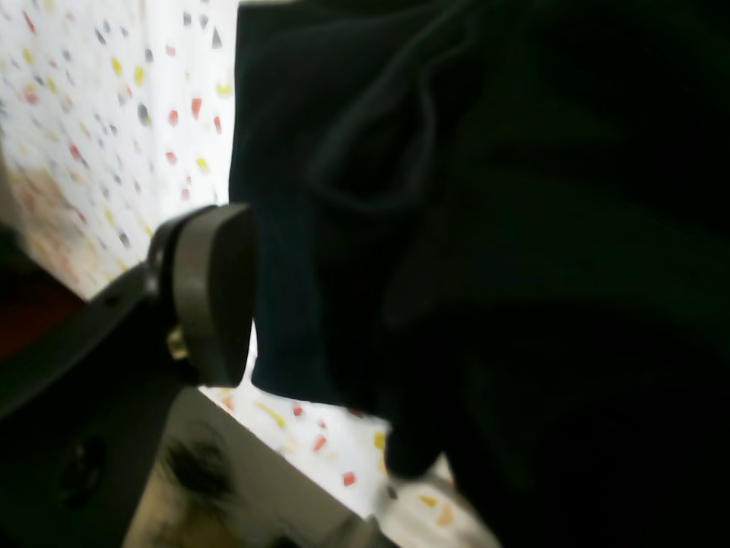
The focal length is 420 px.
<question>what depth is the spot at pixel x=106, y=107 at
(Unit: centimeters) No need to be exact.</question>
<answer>28 cm</answer>
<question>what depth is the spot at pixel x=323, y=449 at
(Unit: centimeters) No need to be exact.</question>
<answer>25 cm</answer>
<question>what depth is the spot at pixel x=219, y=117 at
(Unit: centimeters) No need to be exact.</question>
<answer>22 cm</answer>
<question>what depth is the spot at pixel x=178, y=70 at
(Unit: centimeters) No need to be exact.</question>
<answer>23 cm</answer>
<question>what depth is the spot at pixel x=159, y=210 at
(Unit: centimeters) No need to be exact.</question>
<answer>28 cm</answer>
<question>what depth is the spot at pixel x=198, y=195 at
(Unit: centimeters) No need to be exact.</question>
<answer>25 cm</answer>
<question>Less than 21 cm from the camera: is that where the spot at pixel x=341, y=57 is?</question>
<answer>Yes</answer>
